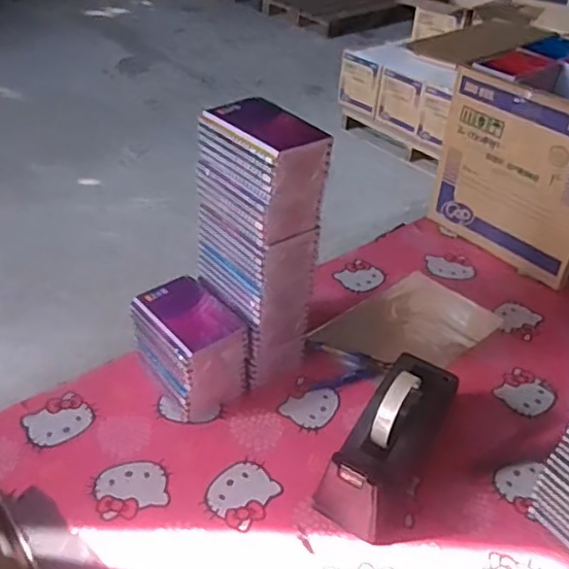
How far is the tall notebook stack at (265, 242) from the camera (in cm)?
80.7
